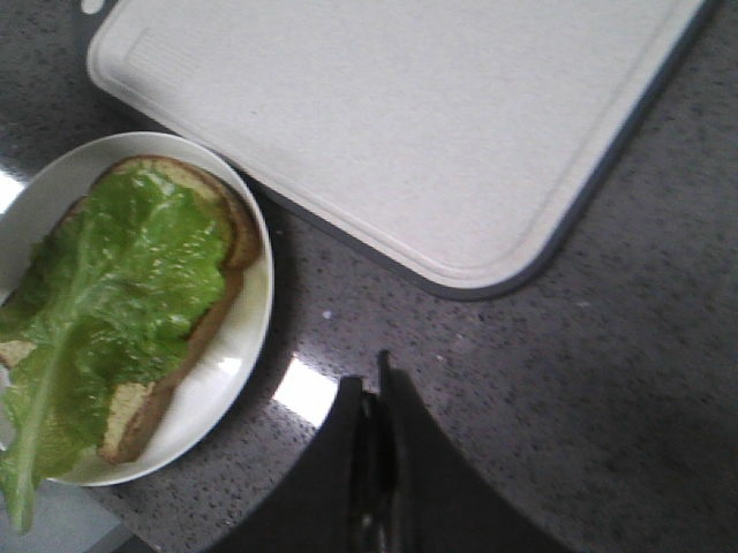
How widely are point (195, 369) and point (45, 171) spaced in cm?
14.4

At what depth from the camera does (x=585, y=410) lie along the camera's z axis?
24.4cm

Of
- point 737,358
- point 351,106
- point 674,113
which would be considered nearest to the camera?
point 737,358

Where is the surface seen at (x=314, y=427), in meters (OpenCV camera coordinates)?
(-0.025, 0.079, 0.272)

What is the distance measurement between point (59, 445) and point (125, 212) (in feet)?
0.373

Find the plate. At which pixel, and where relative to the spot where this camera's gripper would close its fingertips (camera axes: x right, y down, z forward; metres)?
[248, 334], offset (-0.062, 0.004, 0.168)

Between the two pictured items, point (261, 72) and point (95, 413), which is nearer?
point (95, 413)

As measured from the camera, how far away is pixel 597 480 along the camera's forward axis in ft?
0.779

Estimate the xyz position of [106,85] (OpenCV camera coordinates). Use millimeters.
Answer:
(-153, -105, 339)

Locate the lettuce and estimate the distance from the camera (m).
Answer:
(117,300), 0.254 m

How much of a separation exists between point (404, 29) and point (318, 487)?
271 mm

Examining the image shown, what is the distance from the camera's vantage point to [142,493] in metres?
0.285

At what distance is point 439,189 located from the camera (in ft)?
0.901

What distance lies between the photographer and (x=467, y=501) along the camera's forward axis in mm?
70

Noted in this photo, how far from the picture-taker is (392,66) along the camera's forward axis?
11.63 inches

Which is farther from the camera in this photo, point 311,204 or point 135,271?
point 311,204

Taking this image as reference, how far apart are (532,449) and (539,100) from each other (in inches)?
6.30

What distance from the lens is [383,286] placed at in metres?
0.278

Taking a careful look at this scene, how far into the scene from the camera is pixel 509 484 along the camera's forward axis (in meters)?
0.246
